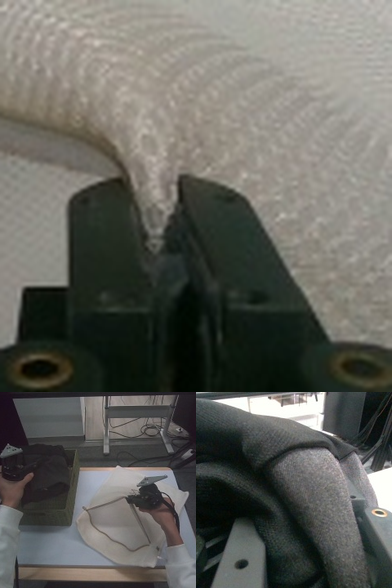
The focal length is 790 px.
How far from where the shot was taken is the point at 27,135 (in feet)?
0.539

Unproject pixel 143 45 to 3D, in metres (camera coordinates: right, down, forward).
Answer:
(-0.012, -0.032, 0.167)

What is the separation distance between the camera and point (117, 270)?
3.55 inches

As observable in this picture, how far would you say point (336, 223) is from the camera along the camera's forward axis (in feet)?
0.565

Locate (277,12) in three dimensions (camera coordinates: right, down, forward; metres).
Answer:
(0.029, -0.068, 0.301)

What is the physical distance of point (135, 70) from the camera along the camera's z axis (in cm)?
16.0

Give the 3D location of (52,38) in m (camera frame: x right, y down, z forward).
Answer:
(-0.030, -0.033, 0.161)

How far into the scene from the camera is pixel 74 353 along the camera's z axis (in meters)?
0.076

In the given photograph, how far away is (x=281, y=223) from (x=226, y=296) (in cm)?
8.3

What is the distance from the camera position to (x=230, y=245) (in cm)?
9.6

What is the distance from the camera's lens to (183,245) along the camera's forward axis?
0.105 meters

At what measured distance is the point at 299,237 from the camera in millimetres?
167

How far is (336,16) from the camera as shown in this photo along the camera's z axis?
0.306 meters
